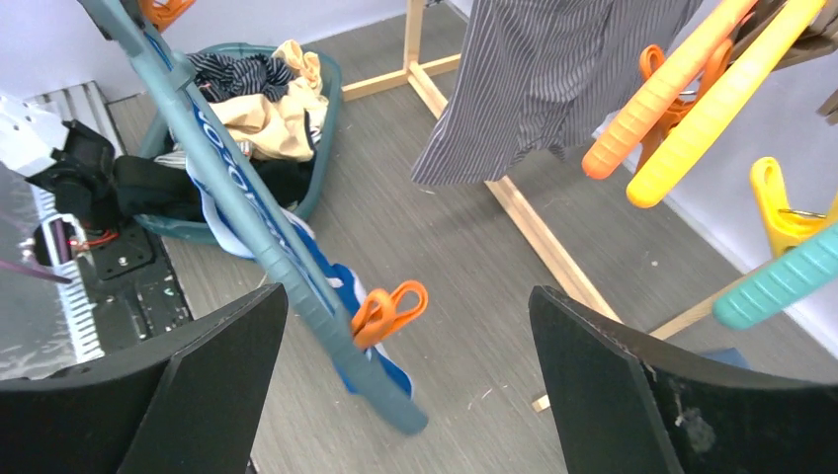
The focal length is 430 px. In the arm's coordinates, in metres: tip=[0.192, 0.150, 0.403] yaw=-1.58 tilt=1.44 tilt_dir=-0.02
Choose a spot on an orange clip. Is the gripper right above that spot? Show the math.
Orange clip: at (379, 320)
Going straight down, the gripper lands at: (379, 446)
Gap right in the picture ≈ -0.007 m
Gap up in the picture ≈ 0.011 m
Picture right, in the arm's axes = (cos(yaw), sin(yaw)) = (cos(-1.58), sin(-1.58)) = (-0.009, -1.000)
Picture up, in the arm's axes = (-sin(yaw), cos(yaw)) = (1.000, -0.009)
Move = gap right × picture right + gap up × picture up = -0.007 × (-0.009, -1.000) + 0.011 × (1.000, -0.009) = (0.011, 0.007) m
Target = tip + move = (0.192, 0.150) + (0.011, 0.007) = (0.203, 0.157) m
Length of the move = √(0.011² + 0.007²) = 0.013 m
Lined up (within 0.02 m)? 0.013 < 0.02, so yes
